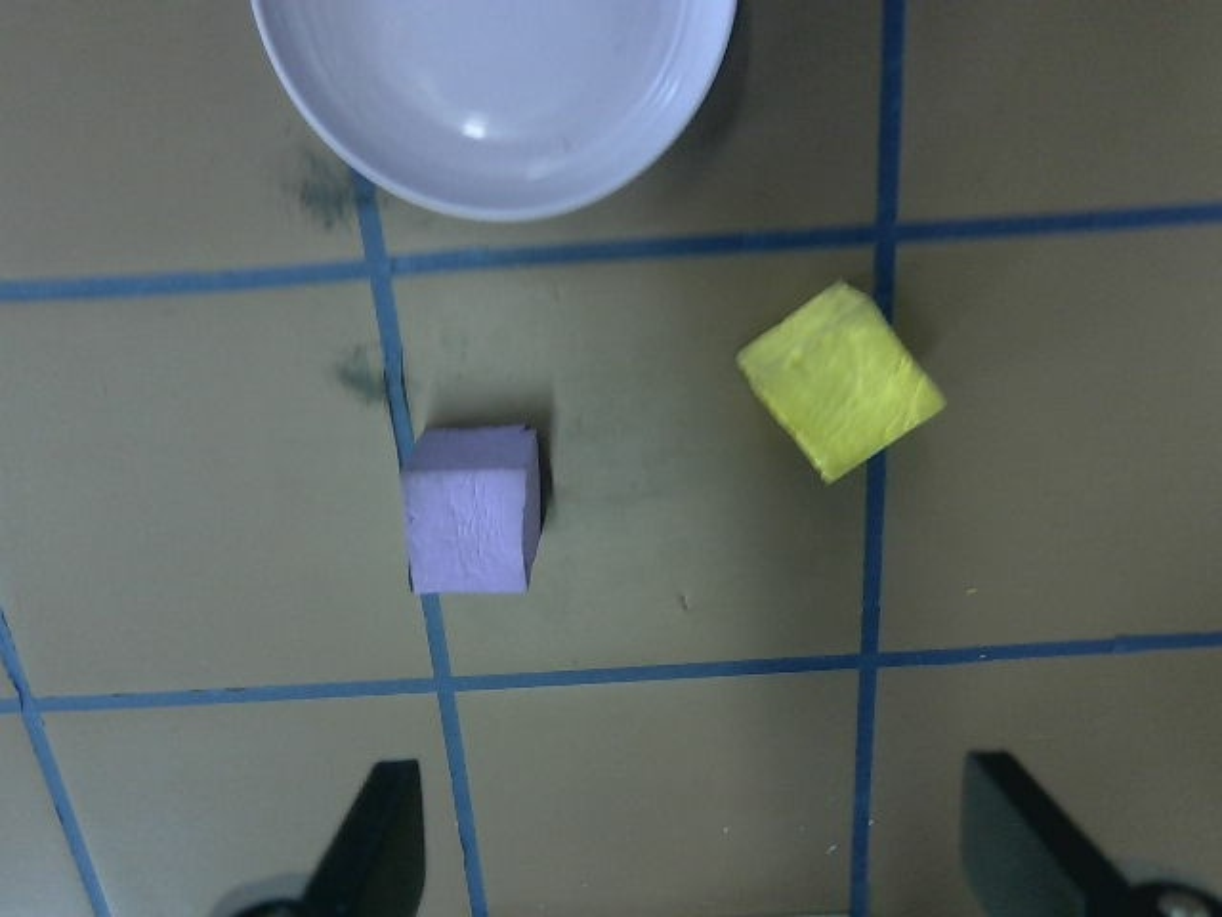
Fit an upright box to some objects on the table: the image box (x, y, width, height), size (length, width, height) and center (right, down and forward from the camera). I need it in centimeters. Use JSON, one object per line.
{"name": "yellow cube", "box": [737, 283, 208, 200], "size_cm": [6.4, 6.1, 6.0], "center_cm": [10.1, -3.9, 40.5]}
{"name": "purple cube", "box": [401, 426, 139, 168], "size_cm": [6.2, 5.9, 6.0], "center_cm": [-6.2, 2.1, 42.8]}

